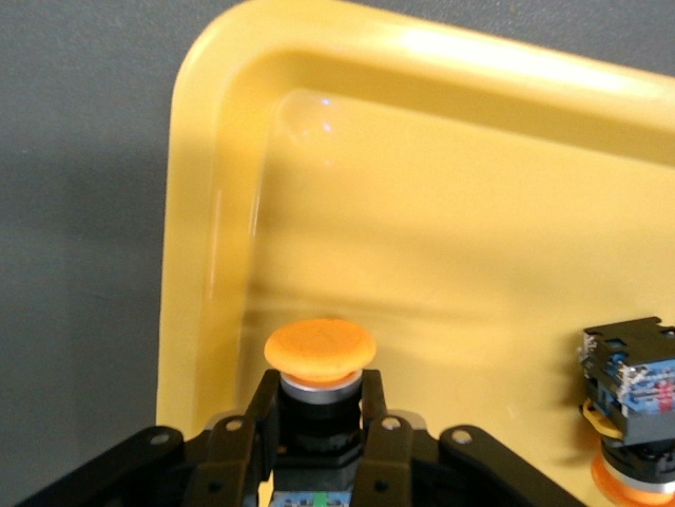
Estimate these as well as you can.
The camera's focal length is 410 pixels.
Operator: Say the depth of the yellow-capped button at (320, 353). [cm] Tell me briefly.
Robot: 14.3 cm from the camera.
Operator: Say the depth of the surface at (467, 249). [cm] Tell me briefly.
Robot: 16.6 cm from the camera.
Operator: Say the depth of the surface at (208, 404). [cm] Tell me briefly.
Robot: 16.5 cm from the camera.
